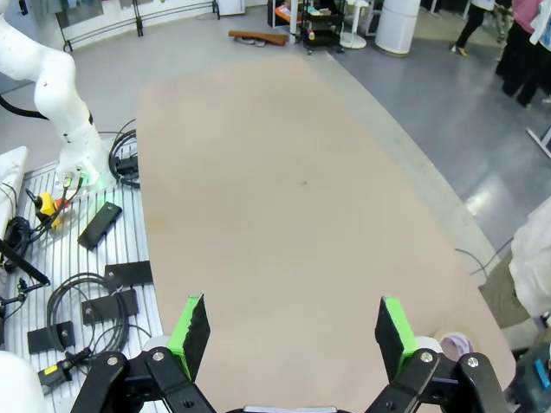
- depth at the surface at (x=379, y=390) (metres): 0.44
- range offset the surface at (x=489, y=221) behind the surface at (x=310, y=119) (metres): 0.89
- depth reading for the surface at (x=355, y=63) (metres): 2.77
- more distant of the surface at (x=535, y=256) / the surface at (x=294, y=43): surface at (x=294, y=43)
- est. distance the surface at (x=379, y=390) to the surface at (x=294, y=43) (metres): 3.24
